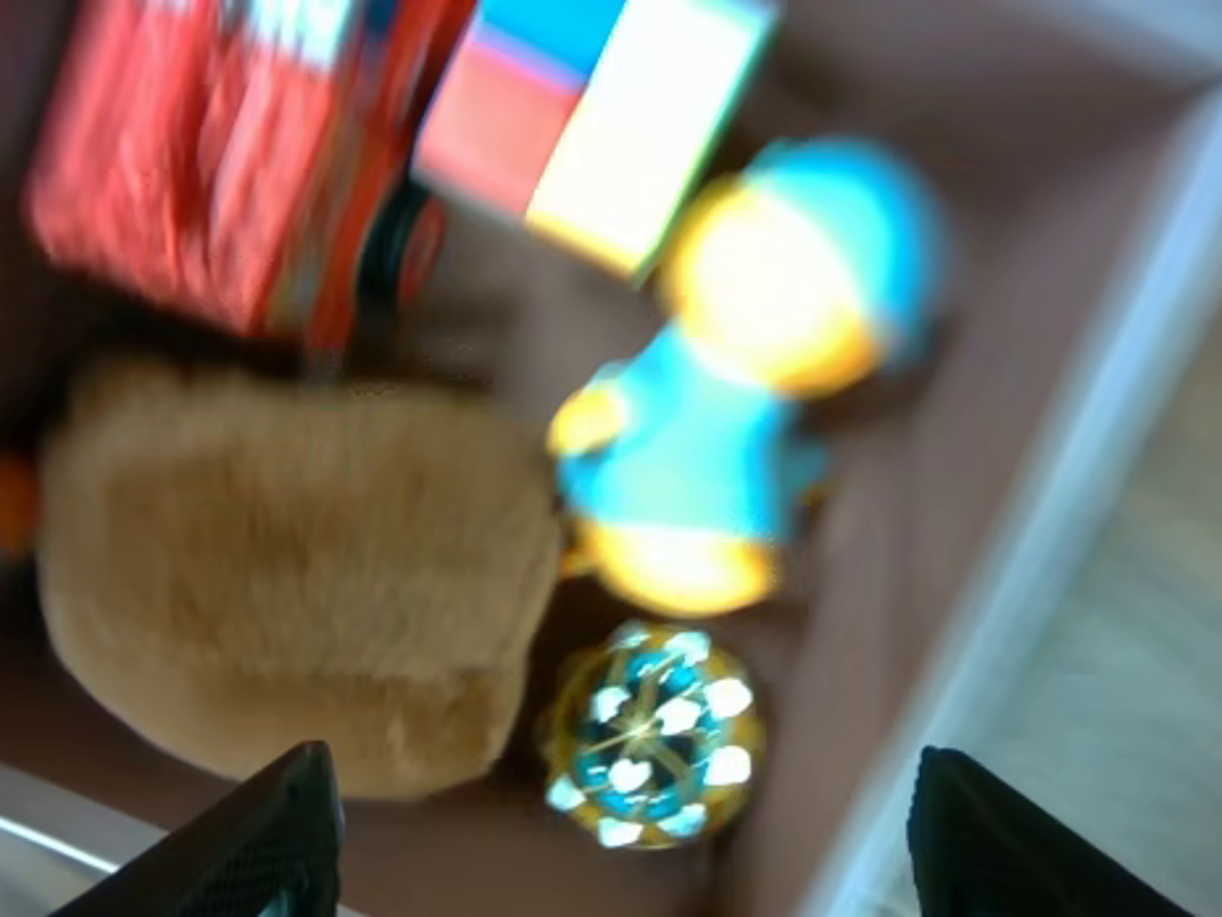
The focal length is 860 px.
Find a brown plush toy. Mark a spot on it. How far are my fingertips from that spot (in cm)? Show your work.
Where the fingertips would meet: pixel (630, 785), depth ~ 9.5 cm
Brown plush toy: pixel (298, 536), depth ~ 15.1 cm
Forward = object depth - fingertip depth = 15.1 - 9.5 = 5.6 cm
Right of the fingertips ~ -5.9 cm
Down from the fingertips ~ -2.3 cm
Distance = sqrt(forward**2 + right**2 + down**2) = sqrt(5.6**2 + (-5.9)**2 + (-2.3)**2) = 8.5 cm
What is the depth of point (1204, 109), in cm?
12.9
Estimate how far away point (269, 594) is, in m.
0.149
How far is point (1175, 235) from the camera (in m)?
0.129
